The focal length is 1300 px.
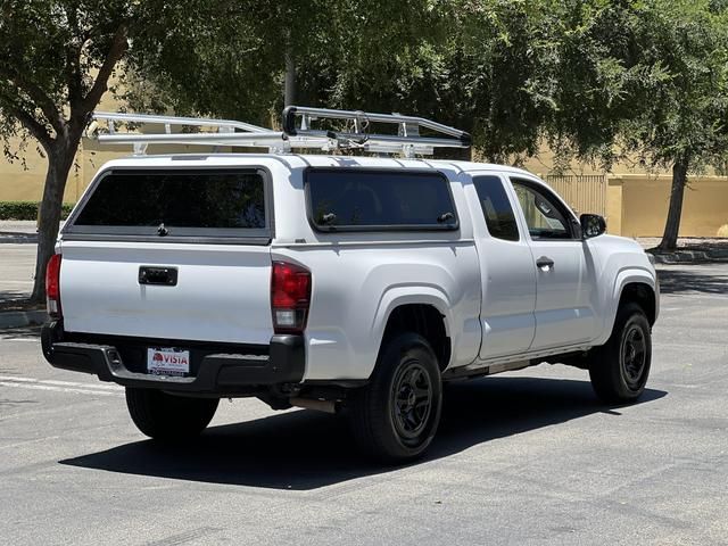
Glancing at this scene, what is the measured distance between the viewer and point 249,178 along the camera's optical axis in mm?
7969

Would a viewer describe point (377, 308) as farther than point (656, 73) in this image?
No

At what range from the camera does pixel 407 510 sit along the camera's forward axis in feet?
23.4

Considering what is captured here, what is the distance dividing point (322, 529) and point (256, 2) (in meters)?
12.4

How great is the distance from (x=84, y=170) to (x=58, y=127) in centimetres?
3296

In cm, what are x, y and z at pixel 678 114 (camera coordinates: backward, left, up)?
(-2514, -608, 307)

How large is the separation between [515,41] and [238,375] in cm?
1658

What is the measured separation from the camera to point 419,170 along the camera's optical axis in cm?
888

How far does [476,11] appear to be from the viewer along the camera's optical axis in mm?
18156

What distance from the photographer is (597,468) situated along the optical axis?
323 inches

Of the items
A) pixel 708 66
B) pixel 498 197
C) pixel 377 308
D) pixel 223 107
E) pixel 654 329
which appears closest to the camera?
pixel 377 308

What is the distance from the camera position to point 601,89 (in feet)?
75.3

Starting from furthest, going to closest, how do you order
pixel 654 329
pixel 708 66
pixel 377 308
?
pixel 708 66
pixel 654 329
pixel 377 308

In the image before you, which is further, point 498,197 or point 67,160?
point 67,160

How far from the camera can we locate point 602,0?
2242cm

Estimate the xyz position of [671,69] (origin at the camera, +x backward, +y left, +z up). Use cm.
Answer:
(-2412, -571, 376)

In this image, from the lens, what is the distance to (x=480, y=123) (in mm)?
25391

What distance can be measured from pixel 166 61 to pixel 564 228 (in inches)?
393

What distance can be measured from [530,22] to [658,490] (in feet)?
51.6

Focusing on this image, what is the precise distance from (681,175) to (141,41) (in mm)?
20006

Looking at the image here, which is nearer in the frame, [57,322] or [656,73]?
[57,322]

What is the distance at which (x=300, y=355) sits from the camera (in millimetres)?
7531

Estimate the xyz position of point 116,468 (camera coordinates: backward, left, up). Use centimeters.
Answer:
(-834, 159, -125)
